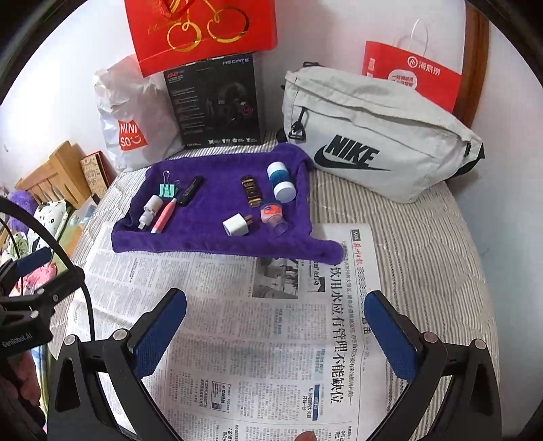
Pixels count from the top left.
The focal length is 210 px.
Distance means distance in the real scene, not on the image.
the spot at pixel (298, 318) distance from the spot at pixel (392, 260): 168 millimeters
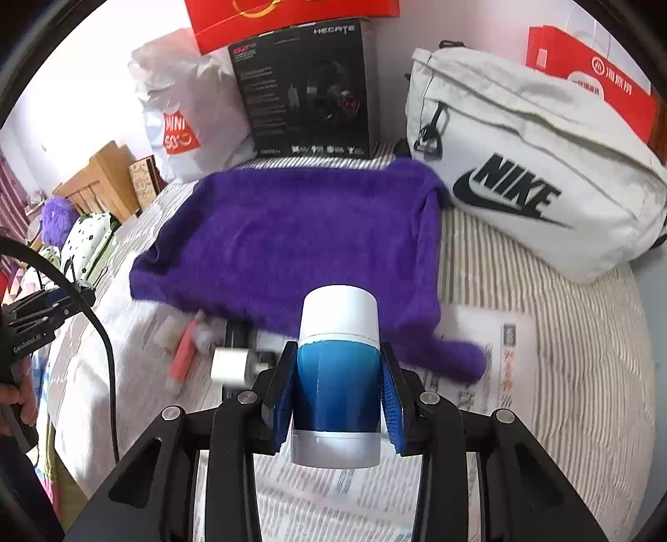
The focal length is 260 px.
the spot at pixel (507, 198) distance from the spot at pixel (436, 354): 182 millimeters
